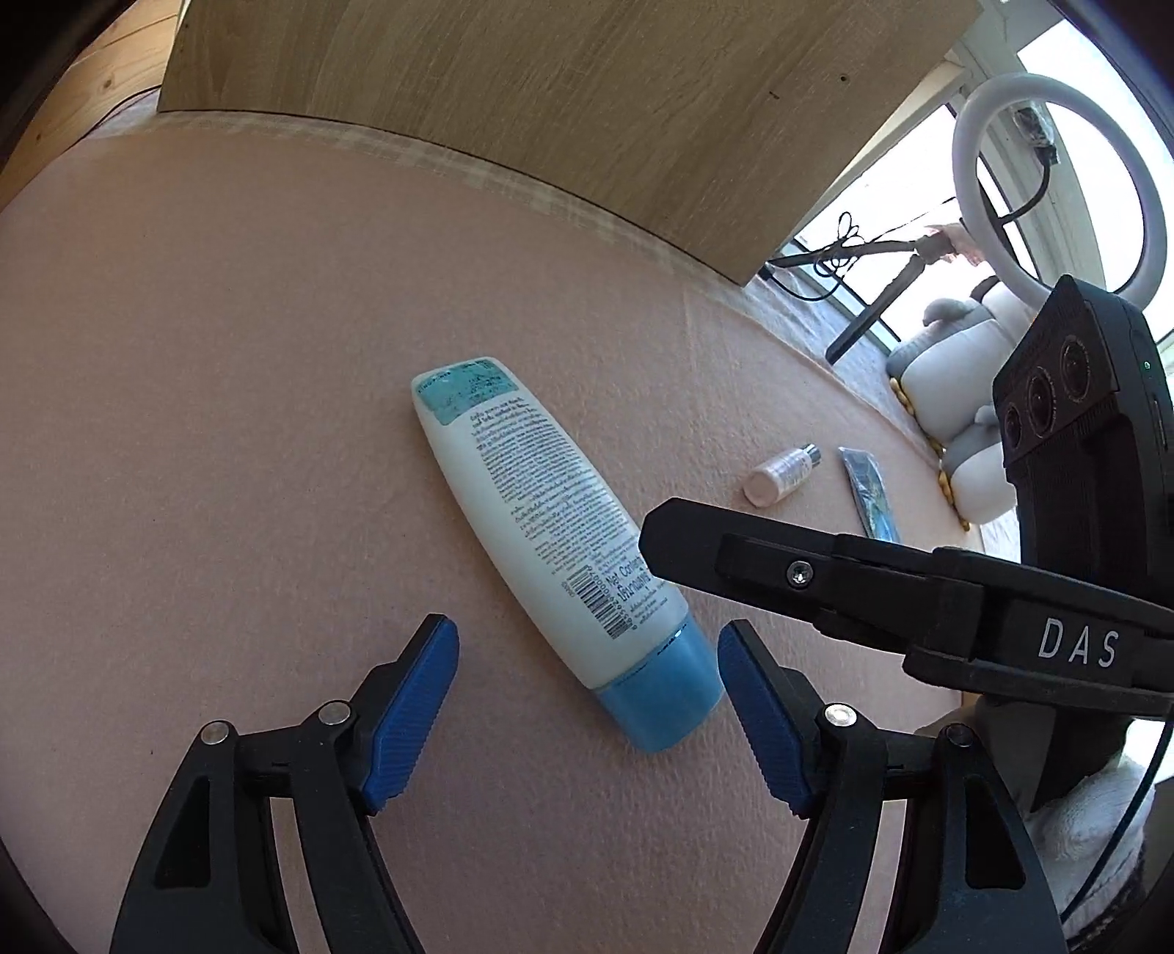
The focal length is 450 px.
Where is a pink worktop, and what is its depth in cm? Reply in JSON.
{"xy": [221, 367], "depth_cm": 11.6}
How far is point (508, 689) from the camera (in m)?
0.13
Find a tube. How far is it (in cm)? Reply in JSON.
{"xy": [547, 528], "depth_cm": 12.8}
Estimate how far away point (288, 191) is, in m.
0.16
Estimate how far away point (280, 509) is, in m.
0.11
